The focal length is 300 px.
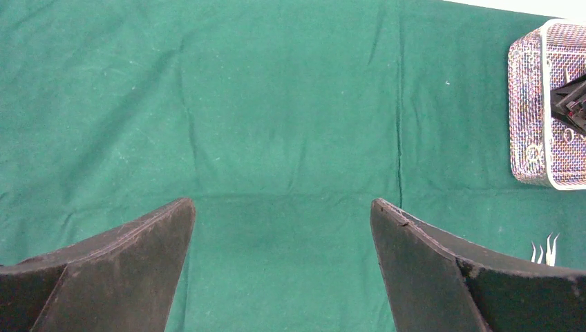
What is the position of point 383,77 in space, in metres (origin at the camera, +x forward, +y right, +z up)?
(0.448, 0.138, 0.138)

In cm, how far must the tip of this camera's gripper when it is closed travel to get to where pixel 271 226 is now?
27.2

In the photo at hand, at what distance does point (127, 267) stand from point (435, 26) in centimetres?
53.4

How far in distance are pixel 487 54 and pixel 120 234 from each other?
0.58 m

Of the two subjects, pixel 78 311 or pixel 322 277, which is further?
pixel 322 277

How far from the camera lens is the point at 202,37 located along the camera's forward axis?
0.40 meters

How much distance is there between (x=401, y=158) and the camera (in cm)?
45.3

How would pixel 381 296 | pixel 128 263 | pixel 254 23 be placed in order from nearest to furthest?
pixel 128 263, pixel 254 23, pixel 381 296

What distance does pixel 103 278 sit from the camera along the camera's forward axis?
0.08 meters

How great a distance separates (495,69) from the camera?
1.603 ft

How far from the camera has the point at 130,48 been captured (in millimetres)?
380

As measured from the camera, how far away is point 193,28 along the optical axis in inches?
15.56

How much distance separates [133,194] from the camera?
0.38m

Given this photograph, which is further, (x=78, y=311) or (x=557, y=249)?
(x=557, y=249)

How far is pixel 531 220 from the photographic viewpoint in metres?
0.50

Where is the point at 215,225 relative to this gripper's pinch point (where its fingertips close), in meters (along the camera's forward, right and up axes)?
(0.249, -0.096, -0.057)

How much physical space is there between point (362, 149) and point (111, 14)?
1.241 feet

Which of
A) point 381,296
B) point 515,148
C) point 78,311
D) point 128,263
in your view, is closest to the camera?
point 78,311

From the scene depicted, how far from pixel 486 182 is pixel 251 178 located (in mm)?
380

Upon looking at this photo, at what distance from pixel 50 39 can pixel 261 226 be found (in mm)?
351

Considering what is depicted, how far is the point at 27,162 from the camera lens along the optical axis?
356 millimetres

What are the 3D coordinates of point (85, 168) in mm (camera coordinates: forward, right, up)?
(368, -256, 2)

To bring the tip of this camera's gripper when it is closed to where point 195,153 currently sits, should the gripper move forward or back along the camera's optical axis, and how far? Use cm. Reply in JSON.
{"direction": "forward", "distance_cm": 24.5}

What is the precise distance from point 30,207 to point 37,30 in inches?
8.45

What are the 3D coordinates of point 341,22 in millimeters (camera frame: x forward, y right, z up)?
(436, 73, 216)

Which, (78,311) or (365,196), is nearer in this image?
(78,311)

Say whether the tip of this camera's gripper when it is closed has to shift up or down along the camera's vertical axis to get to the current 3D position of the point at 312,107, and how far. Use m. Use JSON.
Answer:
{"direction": "up", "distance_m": 0.106}
